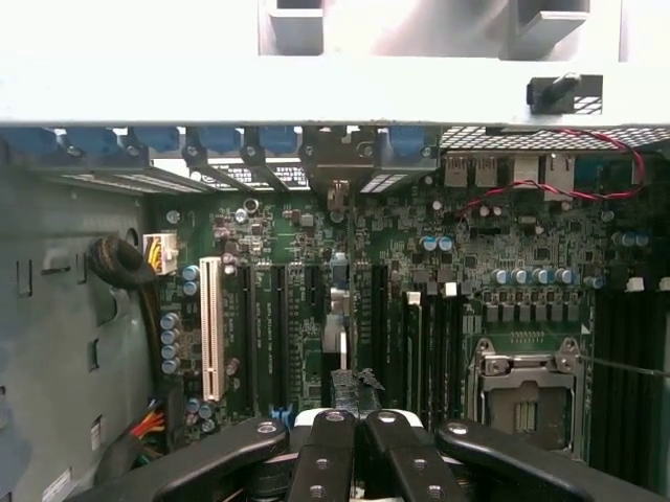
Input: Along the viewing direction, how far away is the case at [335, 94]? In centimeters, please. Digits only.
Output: 10.2
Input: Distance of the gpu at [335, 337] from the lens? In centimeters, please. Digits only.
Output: 18.7
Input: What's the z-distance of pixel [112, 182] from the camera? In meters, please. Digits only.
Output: 0.180
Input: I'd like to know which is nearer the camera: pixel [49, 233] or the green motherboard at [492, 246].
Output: pixel [49, 233]
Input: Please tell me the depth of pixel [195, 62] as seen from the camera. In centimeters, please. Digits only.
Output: 10.0
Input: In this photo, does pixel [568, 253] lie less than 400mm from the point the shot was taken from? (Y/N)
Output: Y
